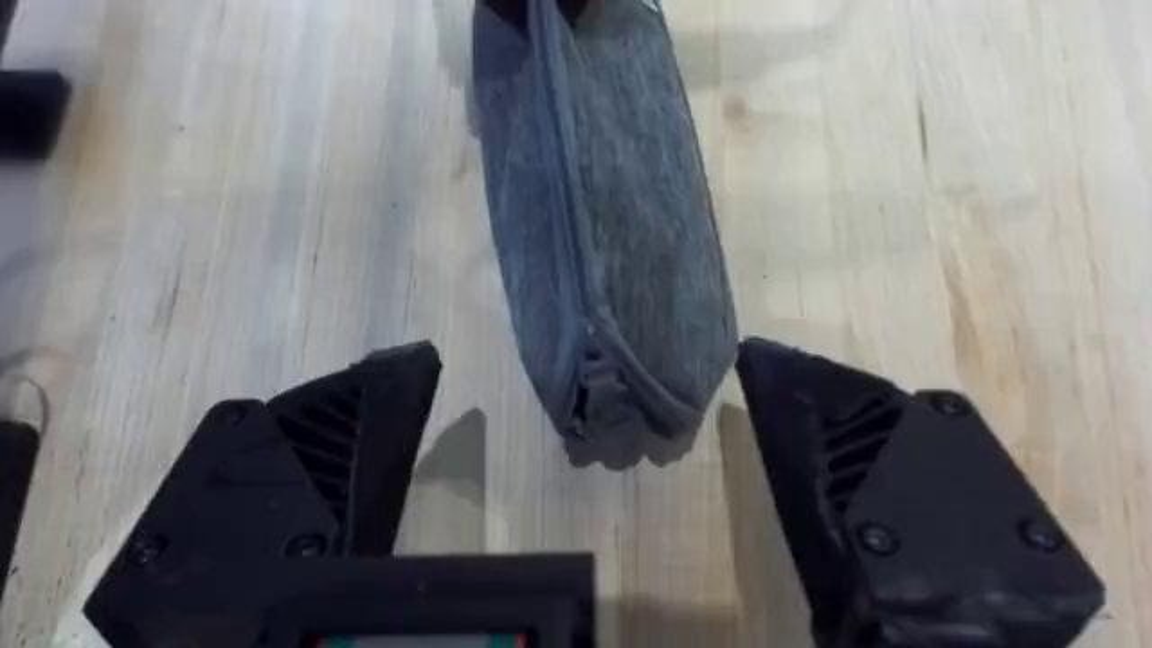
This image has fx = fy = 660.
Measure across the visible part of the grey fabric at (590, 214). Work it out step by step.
True span ~ 8.2 cm
Endpoints: (494, 236), (706, 189)
Apparent span = sqrt((706 - 494)**2 + (236 - 189)**2) = 217 px
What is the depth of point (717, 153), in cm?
29.9
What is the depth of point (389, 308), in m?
0.286
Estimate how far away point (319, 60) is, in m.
0.323
